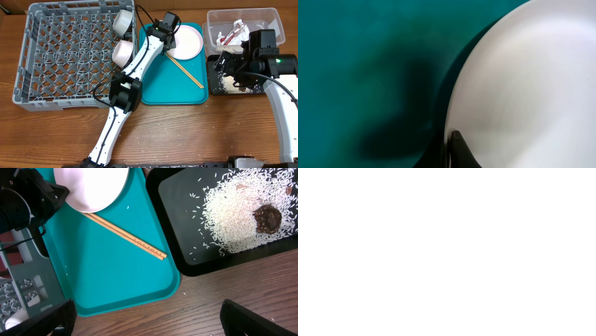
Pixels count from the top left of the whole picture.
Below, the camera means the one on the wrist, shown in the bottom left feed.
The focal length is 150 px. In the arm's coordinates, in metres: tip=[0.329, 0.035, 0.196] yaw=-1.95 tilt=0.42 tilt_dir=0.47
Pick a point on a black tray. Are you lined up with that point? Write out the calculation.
Black tray: pixel (177, 228)
Where the gripper would land: (182, 254)
Error right in the image ≈ -0.012 m
Error up in the image ≈ 0.047 m
Image right, in the arm's axes = (cos(yaw), sin(yaw)) = (cos(-1.95), sin(-1.95)) = (-0.370, -0.929)
Image up, in the arm's axes = (-sin(yaw), cos(yaw)) = (0.929, -0.370)
Move = error right × image right + error up × image up = -0.012 × (-0.370, -0.929) + 0.047 × (0.929, -0.370) = (0.048, -0.006) m
Target = tip + move = (0.329, 0.035) + (0.048, -0.006) = (0.377, 0.029) m
Length of the move = √(0.048² + (-0.006)²) = 0.048 m
Lined up (within 0.02 m)? 0.048 ≥ 0.02, so no
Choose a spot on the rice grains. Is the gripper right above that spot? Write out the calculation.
Rice grains: pixel (237, 219)
Where the gripper would land: (182, 254)
Error right in the image ≈ 0.086 m
Error up in the image ≈ 0.063 m
Image right, in the arm's axes = (cos(yaw), sin(yaw)) = (cos(-1.95), sin(-1.95)) = (-0.370, -0.929)
Image up, in the arm's axes = (-sin(yaw), cos(yaw)) = (0.929, -0.370)
Move = error right × image right + error up × image up = 0.086 × (-0.370, -0.929) + 0.063 × (0.929, -0.370) = (0.027, -0.103) m
Target = tip + move = (0.329, 0.035) + (0.027, -0.103) = (0.356, -0.068) m
Length of the move = √(0.027² + (-0.103)²) = 0.106 m
Lined up (within 0.02 m)? 0.106 ≥ 0.02, so no
